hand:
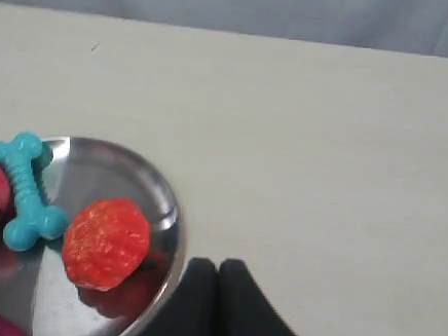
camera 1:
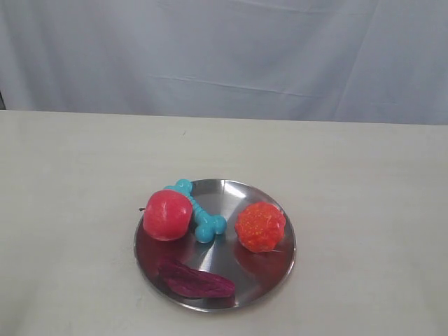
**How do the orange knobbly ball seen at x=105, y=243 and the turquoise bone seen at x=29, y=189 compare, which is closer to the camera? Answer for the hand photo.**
The orange knobbly ball, I think.

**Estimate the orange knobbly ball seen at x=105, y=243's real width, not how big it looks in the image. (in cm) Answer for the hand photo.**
8.1 cm or so.

